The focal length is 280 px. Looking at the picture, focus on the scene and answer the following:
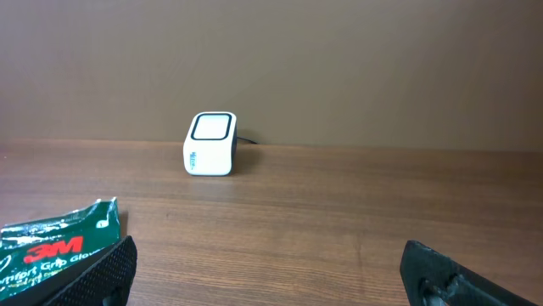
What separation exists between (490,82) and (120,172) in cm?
74.4

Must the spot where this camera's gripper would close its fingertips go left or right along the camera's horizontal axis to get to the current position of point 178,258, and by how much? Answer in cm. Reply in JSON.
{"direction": "left", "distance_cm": 11.1}

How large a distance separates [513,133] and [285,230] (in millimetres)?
543

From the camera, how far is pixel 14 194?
1.547 ft

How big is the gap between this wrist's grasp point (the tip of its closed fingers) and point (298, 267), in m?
0.249

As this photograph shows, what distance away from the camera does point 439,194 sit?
449 mm

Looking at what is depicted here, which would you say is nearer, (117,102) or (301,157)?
(301,157)

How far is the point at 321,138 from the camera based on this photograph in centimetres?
62.3

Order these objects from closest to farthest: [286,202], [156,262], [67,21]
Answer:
[156,262] → [286,202] → [67,21]

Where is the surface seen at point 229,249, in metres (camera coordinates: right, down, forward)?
(-0.050, 0.124, 0.349)

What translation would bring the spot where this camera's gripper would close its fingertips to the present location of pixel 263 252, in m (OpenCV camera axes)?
(-0.007, 0.090, 0.247)

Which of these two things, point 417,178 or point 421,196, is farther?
point 417,178

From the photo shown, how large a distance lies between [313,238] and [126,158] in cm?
44.2

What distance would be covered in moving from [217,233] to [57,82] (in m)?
0.573

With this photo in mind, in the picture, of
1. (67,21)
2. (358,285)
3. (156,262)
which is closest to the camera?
(358,285)

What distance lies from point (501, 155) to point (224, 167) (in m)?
0.569

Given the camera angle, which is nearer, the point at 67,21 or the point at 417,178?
the point at 417,178

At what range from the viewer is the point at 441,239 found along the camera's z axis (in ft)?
1.170

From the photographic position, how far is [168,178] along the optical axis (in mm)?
510

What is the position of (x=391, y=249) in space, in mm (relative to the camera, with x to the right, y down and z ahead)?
(154, 122, 343)

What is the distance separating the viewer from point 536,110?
0.543m

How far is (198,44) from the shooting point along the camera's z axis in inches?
22.32

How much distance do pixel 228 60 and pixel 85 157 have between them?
37.9 centimetres

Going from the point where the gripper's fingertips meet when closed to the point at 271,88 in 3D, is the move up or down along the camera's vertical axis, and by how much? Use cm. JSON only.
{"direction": "up", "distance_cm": 16.9}

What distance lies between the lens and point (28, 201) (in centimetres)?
45.2

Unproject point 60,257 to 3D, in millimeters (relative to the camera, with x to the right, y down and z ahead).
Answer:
(-246, 124, 322)

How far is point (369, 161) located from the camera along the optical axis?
1.831ft
